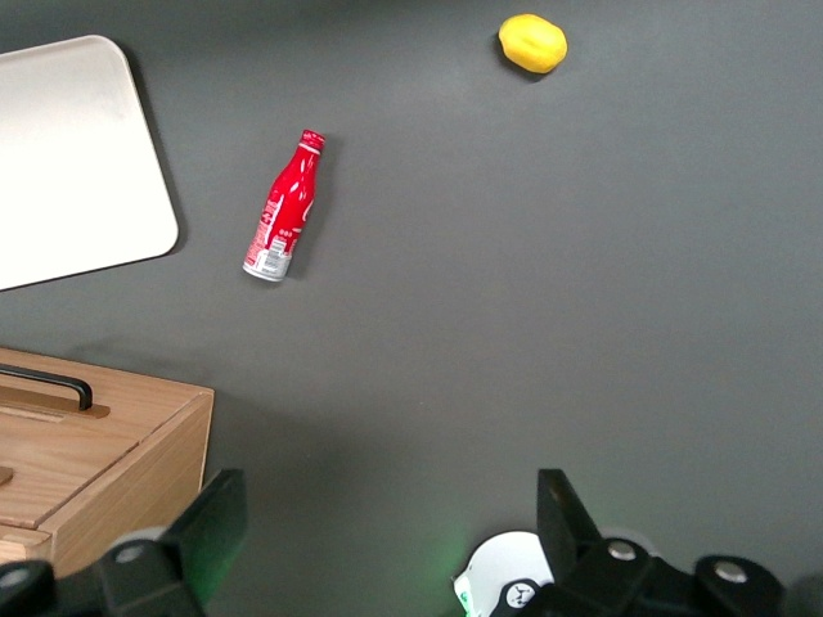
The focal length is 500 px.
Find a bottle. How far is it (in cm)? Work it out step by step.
Location: (286, 208)
Endpoints: (261, 278), (315, 132)
Span in pixels = sqrt((315 - 261)**2 + (278 - 132)**2) = 156 px
Actual span ~ 19.1 cm
Depth = focal length * actual span / span in pixels = 500 * 19.1 / 156 = 61.2 cm
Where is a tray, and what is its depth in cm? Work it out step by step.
Location: (64, 154)
Endpoints: (45, 46), (92, 270)
Span in pixels = sqrt((92 - 45)**2 + (270 - 46)**2) = 229 px
Actual span ~ 27.1 cm
Depth = focal length * actual span / span in pixels = 500 * 27.1 / 229 = 59.2 cm
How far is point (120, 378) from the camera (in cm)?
64.1
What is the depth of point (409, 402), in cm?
68.8
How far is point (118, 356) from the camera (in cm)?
66.4
